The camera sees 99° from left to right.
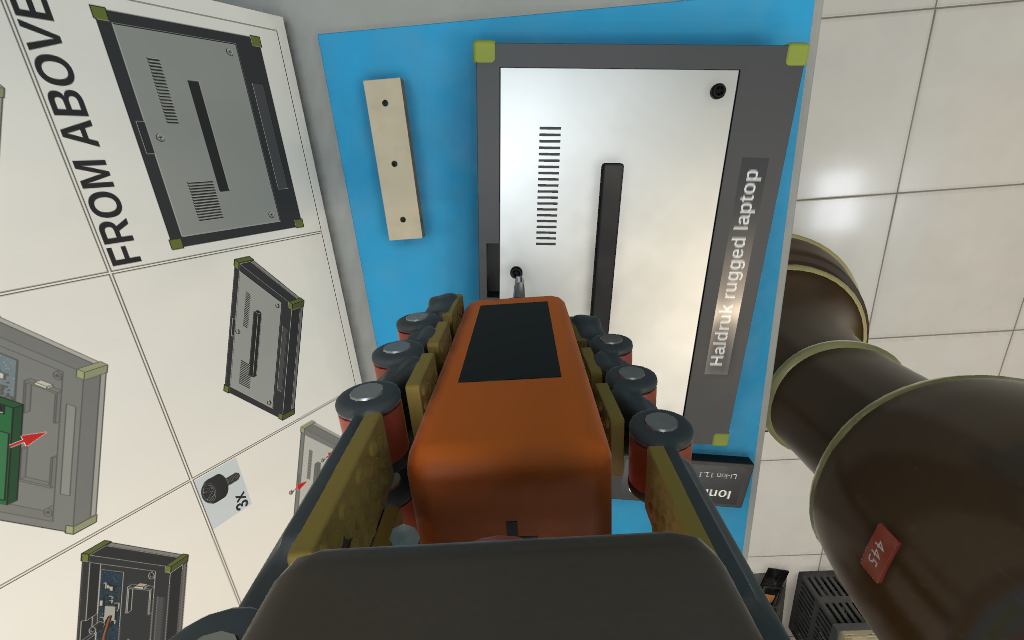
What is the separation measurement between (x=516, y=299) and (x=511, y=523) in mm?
102

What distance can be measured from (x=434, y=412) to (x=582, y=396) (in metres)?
0.034

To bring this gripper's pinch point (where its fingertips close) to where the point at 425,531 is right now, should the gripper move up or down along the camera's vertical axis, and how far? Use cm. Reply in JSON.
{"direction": "down", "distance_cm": 2.8}

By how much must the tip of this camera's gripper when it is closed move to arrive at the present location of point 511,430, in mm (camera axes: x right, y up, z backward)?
(-2, -7, 78)

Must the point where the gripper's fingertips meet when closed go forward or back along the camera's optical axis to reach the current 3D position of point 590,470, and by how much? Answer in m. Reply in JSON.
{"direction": "back", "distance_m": 0.084}

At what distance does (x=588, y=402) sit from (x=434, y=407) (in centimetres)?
3.5

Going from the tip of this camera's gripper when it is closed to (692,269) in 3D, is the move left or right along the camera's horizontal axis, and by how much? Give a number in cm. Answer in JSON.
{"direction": "right", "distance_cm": 12.9}

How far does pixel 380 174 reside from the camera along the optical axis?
0.324 metres

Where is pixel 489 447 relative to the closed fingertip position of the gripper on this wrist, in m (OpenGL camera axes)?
(-0.007, -0.010, 0.082)

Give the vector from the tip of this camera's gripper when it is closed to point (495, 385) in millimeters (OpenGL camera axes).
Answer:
(-6, -1, 59)

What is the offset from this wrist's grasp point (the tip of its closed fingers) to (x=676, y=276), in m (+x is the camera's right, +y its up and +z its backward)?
(0.118, 0.047, -0.154)

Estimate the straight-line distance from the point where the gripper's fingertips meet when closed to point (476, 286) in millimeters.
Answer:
200

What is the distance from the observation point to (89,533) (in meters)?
0.239

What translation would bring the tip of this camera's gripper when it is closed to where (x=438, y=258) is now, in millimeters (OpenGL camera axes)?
(-61, 65, -186)

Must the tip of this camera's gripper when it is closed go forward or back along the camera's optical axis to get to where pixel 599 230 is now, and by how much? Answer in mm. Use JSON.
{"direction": "forward", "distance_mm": 135}

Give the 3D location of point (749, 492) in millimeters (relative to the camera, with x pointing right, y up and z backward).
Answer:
(228, -166, -425)

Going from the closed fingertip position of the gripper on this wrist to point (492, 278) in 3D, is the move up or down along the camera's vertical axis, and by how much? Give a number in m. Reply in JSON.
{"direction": "up", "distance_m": 0.048}

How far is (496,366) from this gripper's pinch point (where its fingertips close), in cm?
5.0

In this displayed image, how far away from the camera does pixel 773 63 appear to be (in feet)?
0.903

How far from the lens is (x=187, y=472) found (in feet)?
0.910
